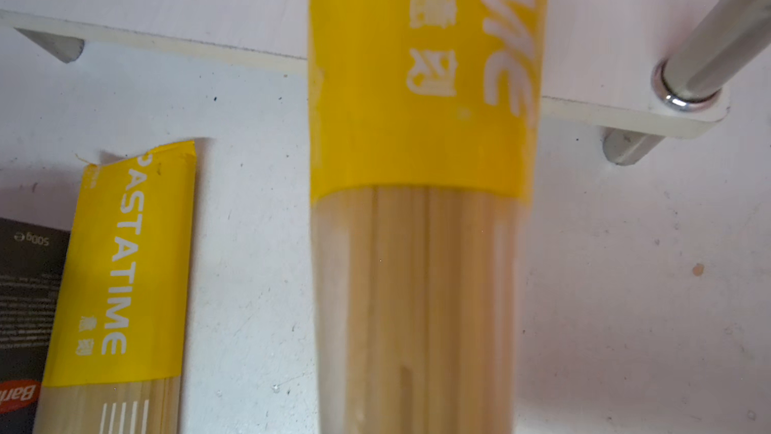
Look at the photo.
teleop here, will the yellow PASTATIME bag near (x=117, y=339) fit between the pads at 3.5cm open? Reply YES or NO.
NO
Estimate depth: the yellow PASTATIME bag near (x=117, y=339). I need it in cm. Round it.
~21cm
